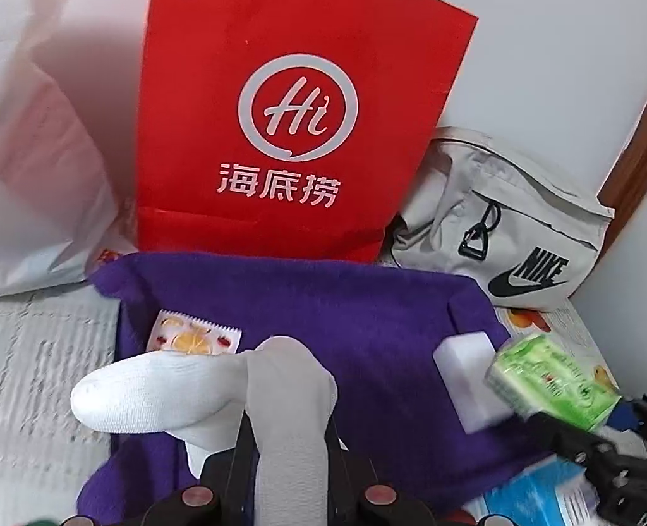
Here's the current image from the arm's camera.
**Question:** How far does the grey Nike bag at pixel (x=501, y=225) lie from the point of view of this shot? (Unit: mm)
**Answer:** 376 millimetres

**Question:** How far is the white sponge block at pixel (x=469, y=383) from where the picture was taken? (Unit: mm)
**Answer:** 287 millimetres

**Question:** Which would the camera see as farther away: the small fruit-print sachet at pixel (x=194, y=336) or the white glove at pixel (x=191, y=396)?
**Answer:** The small fruit-print sachet

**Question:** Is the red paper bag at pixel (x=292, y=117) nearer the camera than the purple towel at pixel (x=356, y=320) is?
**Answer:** Yep

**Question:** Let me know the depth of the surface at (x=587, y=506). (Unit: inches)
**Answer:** 8 inches

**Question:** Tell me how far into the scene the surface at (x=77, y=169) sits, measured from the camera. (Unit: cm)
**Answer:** 23 centimetres

